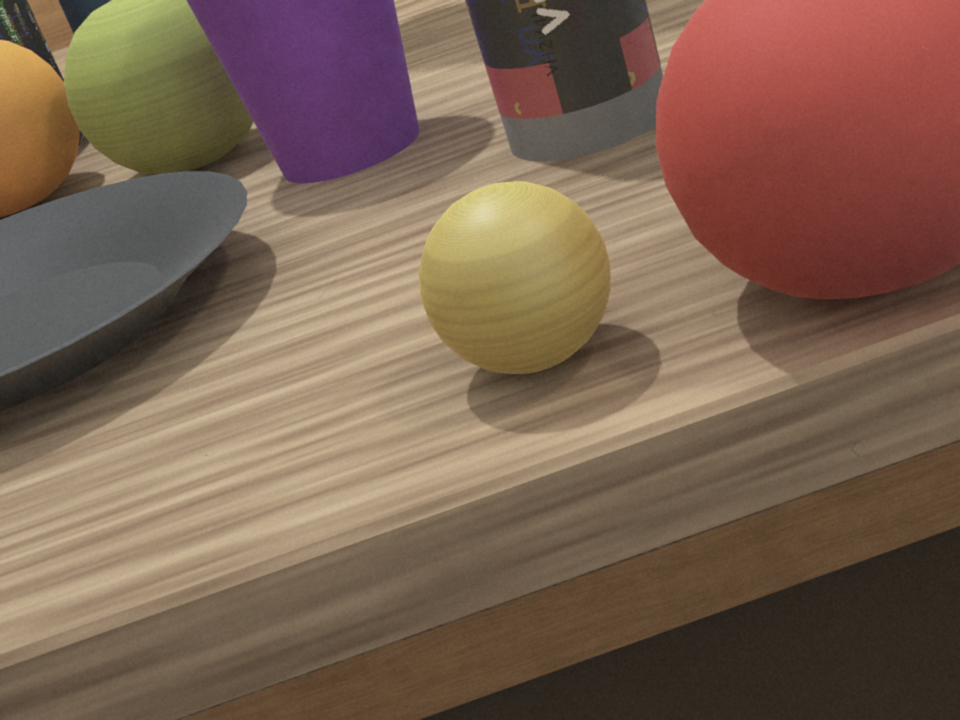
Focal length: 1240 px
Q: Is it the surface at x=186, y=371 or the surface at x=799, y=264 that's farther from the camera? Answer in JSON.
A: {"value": "surface at x=186, y=371"}
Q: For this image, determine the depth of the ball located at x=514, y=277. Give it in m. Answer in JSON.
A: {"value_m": 0.256}
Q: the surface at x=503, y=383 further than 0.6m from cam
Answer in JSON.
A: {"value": false}
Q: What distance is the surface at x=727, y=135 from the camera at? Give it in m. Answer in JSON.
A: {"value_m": 0.237}
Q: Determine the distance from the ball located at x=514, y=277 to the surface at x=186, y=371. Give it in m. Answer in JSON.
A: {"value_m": 0.125}
